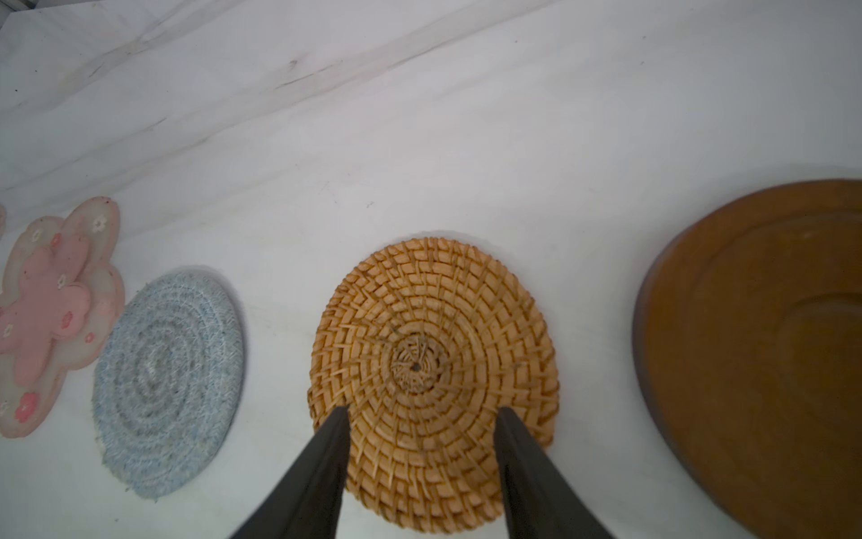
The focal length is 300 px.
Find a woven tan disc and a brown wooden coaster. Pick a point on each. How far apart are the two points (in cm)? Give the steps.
Woven tan disc: at (435, 349), depth: about 12.6 cm
Brown wooden coaster: at (746, 339), depth: about 9.6 cm
Gap across the image: about 9.9 cm
Depth gap = 12.6 - 9.6 = 3.0 cm
Total distance = sqrt(gap across the image^2 + depth gap^2) = sqrt(9.9^2 + 3.0^2) = 10.3 cm
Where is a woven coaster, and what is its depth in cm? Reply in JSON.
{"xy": [169, 369], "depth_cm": 16.3}
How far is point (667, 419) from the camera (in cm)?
9.7
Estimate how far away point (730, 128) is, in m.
0.118
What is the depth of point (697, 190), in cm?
11.7
